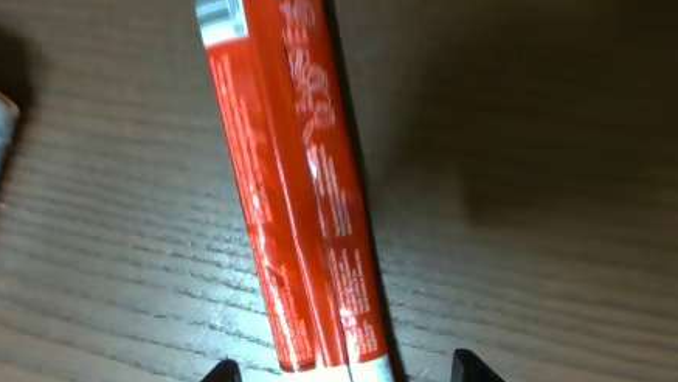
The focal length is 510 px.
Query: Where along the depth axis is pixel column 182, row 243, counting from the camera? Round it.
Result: 14 centimetres
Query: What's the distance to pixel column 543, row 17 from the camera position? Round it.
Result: 12 centimetres
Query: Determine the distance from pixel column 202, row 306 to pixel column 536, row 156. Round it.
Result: 10 centimetres
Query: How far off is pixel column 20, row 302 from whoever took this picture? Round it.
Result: 15 centimetres
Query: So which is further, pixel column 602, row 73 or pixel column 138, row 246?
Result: Pixel column 138, row 246
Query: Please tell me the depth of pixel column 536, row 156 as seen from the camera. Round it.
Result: 12 centimetres
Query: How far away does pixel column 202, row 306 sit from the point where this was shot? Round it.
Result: 14 centimetres
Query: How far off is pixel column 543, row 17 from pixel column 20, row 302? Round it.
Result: 16 centimetres
